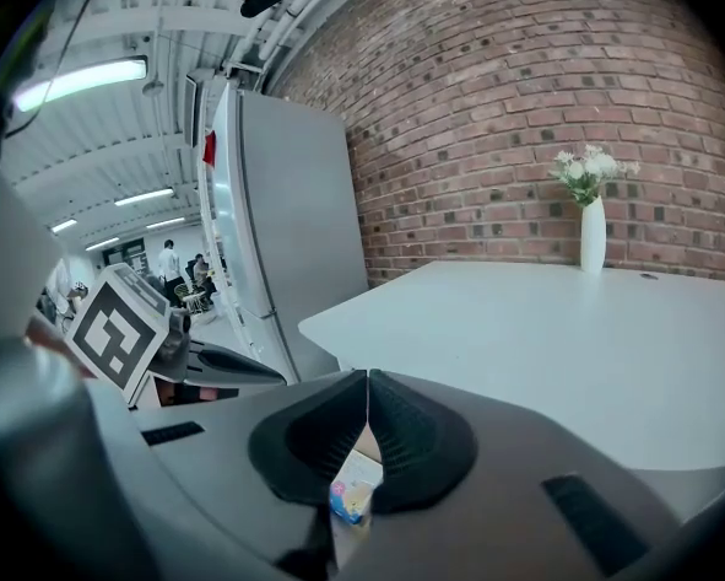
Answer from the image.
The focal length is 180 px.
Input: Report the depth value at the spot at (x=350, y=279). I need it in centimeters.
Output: Roughly 87.6 cm
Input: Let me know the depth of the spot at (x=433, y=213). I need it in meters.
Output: Roughly 0.662 m
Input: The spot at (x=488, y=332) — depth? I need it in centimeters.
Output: Roughly 22.0 cm
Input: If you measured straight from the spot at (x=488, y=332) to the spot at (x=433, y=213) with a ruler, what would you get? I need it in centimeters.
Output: Roughly 58.0 cm
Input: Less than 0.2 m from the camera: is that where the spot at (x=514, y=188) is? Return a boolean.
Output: False
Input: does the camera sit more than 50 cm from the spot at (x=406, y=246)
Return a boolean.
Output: True
